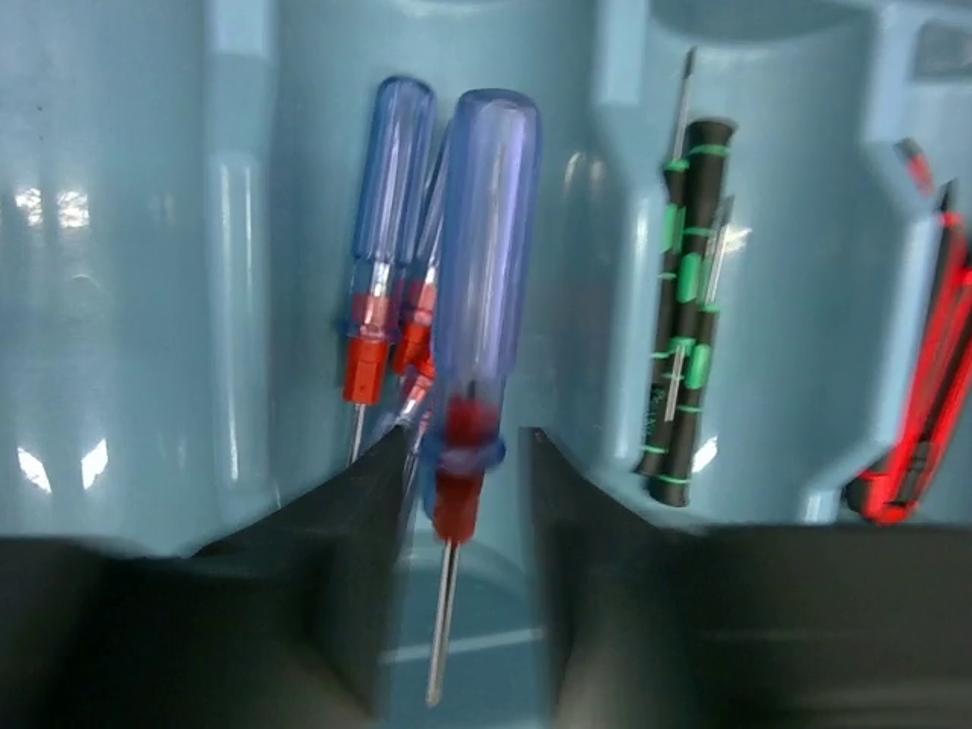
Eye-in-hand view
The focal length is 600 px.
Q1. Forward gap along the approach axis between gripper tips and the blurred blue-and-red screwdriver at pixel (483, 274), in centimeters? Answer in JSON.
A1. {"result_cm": 1.1}

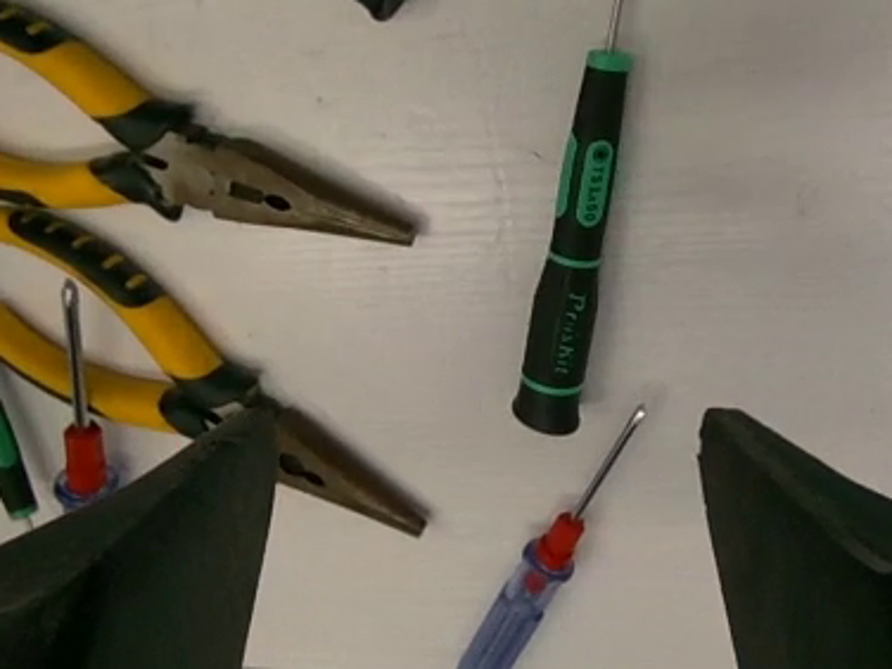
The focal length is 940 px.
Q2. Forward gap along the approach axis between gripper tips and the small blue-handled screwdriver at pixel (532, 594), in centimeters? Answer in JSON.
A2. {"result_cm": 3.4}

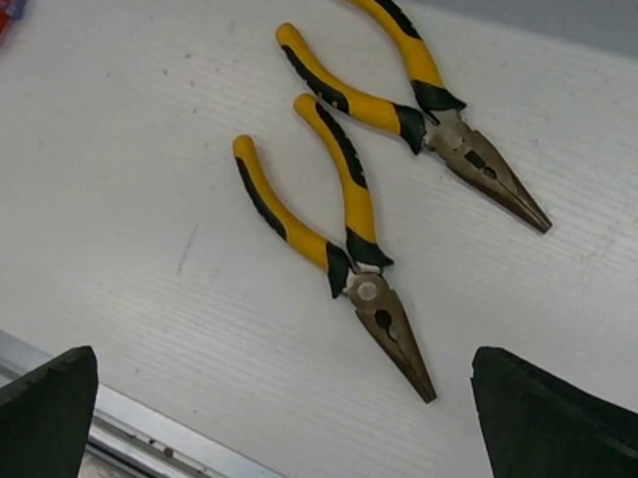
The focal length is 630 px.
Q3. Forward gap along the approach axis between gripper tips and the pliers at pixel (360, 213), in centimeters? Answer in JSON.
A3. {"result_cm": 13.8}

